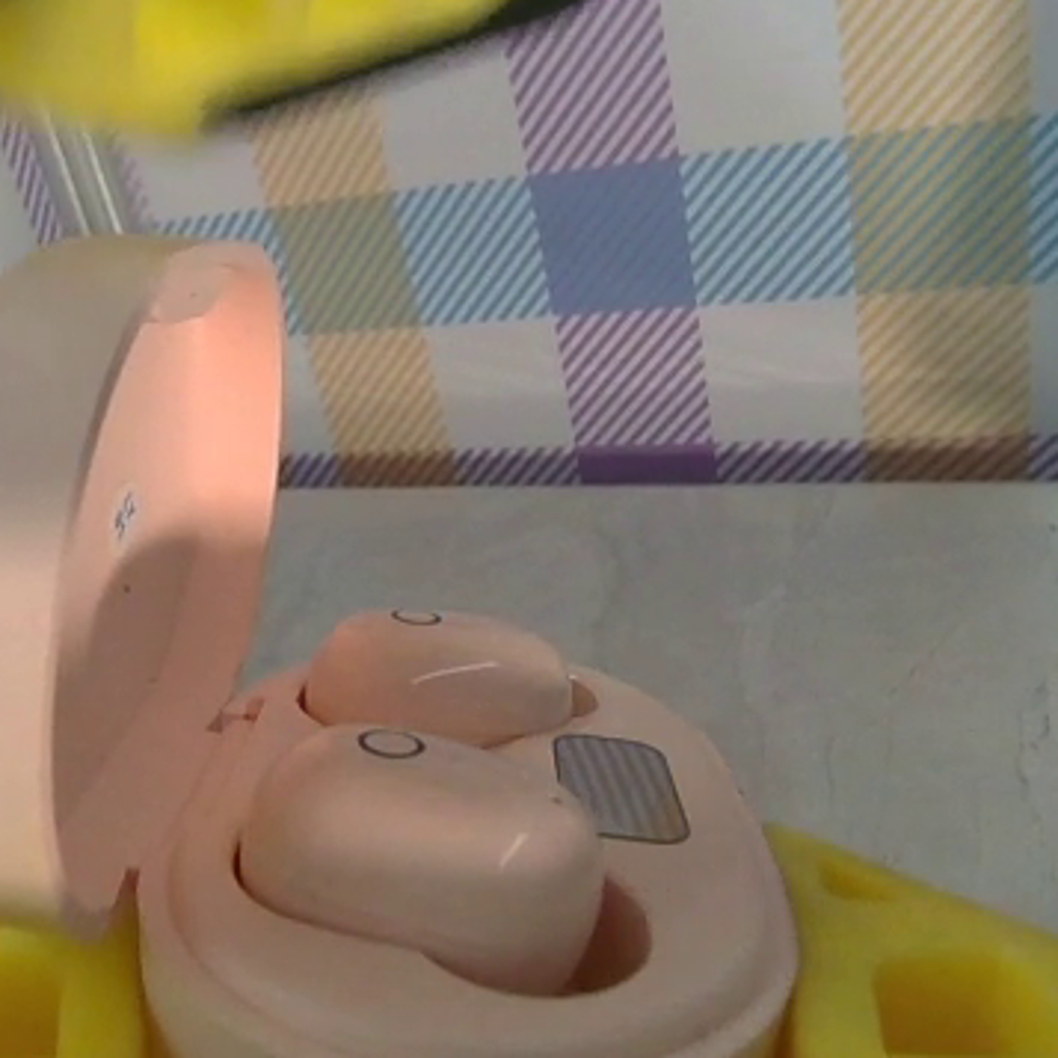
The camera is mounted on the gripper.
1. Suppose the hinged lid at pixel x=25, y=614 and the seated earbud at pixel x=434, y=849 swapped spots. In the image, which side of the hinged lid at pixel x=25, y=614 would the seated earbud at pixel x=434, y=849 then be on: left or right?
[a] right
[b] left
[b]
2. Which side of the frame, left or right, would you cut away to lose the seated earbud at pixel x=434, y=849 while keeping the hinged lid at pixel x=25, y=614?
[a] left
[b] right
[b]
